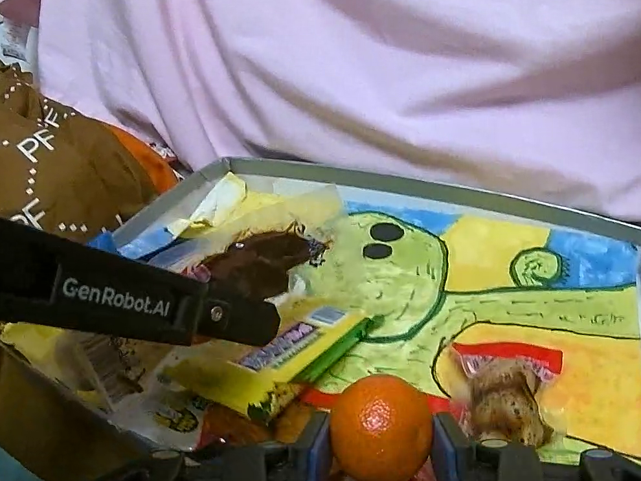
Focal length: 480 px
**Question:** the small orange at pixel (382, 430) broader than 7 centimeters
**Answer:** No.

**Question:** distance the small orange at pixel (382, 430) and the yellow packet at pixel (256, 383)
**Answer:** I'd say 82 millimeters.

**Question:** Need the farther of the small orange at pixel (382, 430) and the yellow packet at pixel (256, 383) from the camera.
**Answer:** It's the yellow packet.

